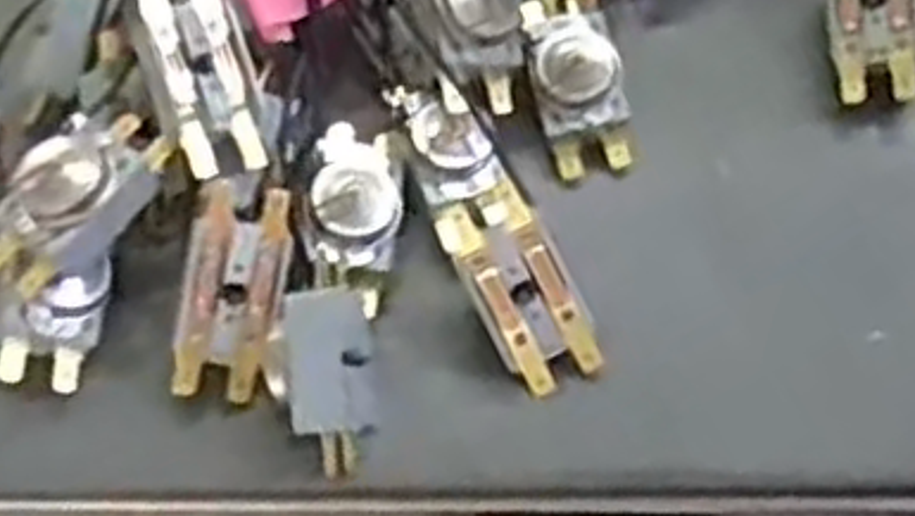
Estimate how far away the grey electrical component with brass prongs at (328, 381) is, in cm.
37.9
